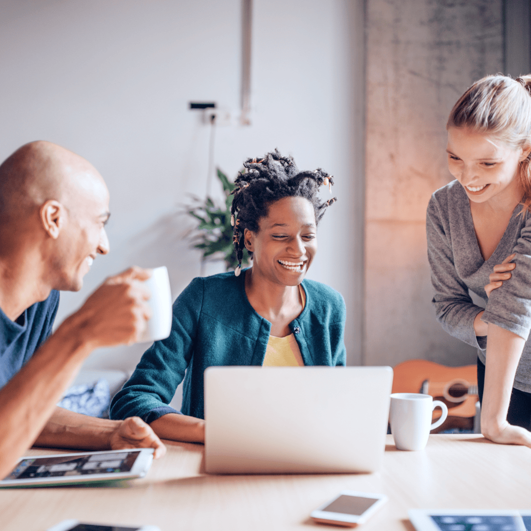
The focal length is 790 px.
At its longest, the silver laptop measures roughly 0.3 metres.
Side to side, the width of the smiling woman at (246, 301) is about 0.4 metres.
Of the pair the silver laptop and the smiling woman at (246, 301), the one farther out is the smiling woman.
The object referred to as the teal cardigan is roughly 0.6 metres long.
